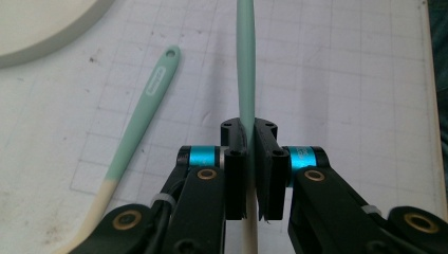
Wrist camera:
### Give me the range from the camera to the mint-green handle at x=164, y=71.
0.168 m.

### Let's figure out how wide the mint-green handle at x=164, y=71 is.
0.012 m.

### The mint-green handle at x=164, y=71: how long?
0.106 m.

